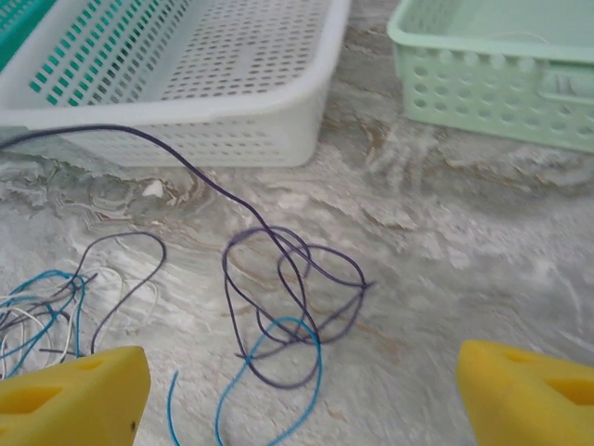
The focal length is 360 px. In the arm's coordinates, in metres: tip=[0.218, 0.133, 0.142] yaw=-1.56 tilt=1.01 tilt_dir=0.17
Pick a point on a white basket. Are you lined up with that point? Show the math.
White basket: at (232, 139)
Where the gripper would land if it went straight down: (362, 405)
Offset right in the picture ≈ -0.064 m
Offset up in the picture ≈ 0.163 m
Picture right, in the arm's axes = (cos(yaw), sin(yaw)) = (cos(-1.56), sin(-1.56)) = (0.011, -1.000)
Picture up, in the arm's axes = (-sin(yaw), cos(yaw)) = (1.000, 0.011)
Move = offset right * picture right + offset up * picture up = -0.064 * (0.011, -1.000) + 0.163 * (1.000, 0.011) = (0.162, 0.066) m
Target = tip + move = (0.218, 0.133) + (0.162, 0.066) = (0.380, 0.199) m
Length of the move = sqrt(0.162^2 + 0.066^2) = 0.175 m
Lined up (within 0.02 m)? 0.175 >= 0.02, so no
